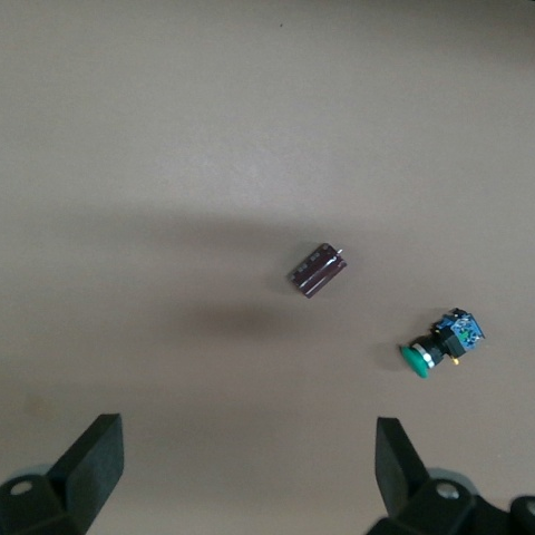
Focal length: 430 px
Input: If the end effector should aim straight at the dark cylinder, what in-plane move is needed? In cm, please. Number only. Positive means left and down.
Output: (-4.9, -2.9)
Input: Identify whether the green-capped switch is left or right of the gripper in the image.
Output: right
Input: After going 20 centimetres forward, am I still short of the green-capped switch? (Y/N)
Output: Y
